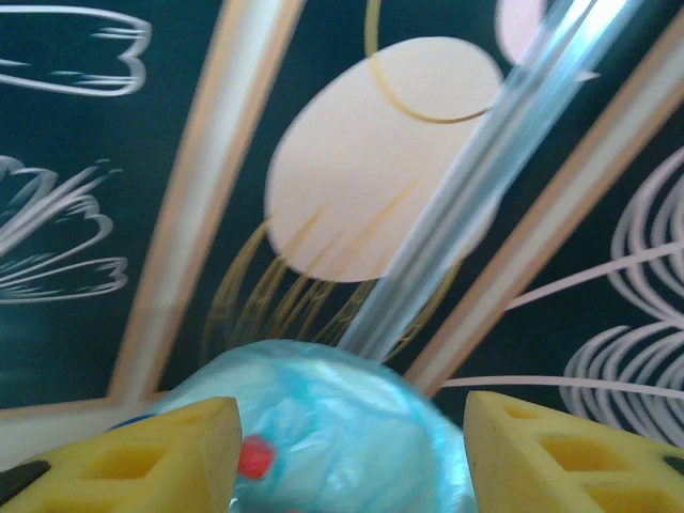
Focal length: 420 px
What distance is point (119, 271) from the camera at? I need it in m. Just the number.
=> 0.321
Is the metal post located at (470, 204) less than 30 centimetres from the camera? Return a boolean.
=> false
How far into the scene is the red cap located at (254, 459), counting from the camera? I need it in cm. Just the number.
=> 29.7
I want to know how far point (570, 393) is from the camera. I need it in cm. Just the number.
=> 35.9
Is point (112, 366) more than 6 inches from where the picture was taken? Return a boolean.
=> true
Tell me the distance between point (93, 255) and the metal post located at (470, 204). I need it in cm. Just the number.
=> 33.4
